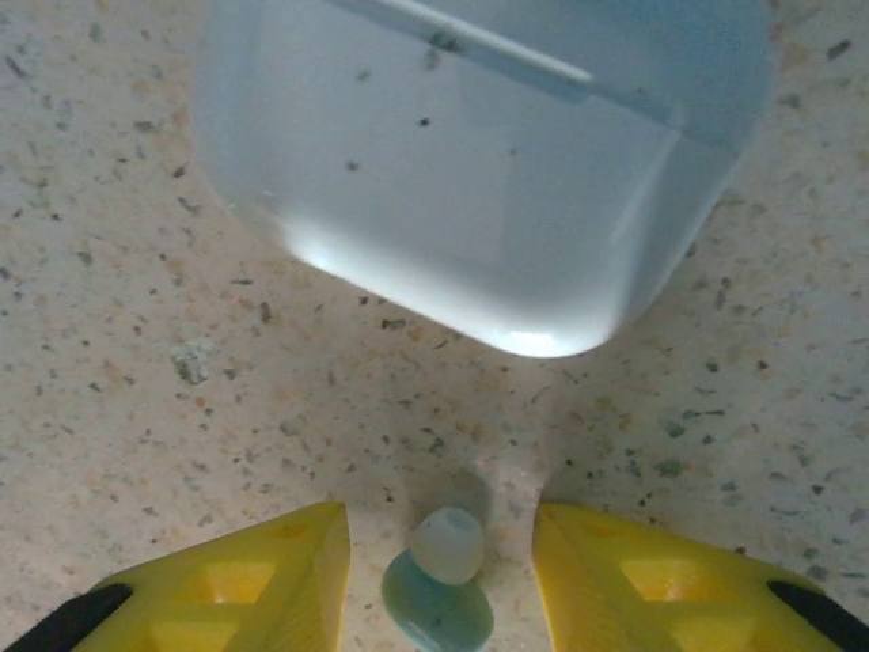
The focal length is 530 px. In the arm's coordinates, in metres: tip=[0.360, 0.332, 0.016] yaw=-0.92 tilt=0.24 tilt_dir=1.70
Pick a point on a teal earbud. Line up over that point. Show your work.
Teal earbud: at (435, 605)
Spot straight below the gripper: (444, 528)
Gap right in the image ≈ 0.000 m
Gap up in the image ≈ -0.010 m
Image right, in the arm's axes = (cos(yaw), sin(yaw)) = (cos(-0.92), sin(-0.92)) = (0.606, -0.796)
Image up, in the arm's axes = (-sin(yaw), cos(yaw)) = (0.796, 0.606)
Move = gap right * image right + gap up * image up = 0.000 * (0.606, -0.796) + (-0.010) * (0.796, 0.606) = (-0.008, -0.006) m
New position = tip + move = (0.360, 0.332) + (-0.008, -0.006) = (0.352, 0.326) m
Length of the move = sqrt((-0.008)^2 + (-0.006)^2) = 0.010 m
Lined up already (within 0.02 m)? 0.010 < 0.02, so yes
